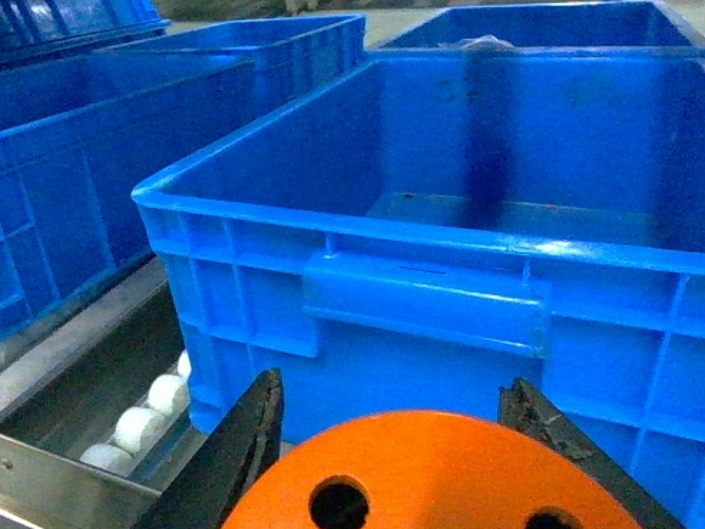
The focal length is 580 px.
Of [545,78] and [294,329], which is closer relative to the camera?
[294,329]

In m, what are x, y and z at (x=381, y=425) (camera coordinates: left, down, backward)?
(-0.004, 0.020, -0.071)

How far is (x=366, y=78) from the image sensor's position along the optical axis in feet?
1.983

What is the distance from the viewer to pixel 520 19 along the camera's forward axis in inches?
38.92

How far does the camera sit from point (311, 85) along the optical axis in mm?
917

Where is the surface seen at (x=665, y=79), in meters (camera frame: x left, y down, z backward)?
(-0.302, -0.179, -0.560)

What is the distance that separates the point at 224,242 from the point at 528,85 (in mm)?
434

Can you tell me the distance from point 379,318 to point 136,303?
30.3 centimetres

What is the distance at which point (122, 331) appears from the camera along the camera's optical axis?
1.543ft

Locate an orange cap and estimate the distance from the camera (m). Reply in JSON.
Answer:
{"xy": [440, 501], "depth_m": 0.062}

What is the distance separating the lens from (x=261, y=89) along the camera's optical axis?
0.769 m

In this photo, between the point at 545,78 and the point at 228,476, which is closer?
the point at 228,476

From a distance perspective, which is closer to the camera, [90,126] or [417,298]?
[417,298]

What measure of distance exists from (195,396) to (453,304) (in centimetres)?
19.9

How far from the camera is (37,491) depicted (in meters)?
0.374

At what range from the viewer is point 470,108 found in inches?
24.95

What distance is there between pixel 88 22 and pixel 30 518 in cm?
98.9

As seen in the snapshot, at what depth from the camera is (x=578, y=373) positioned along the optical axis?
10.08 inches
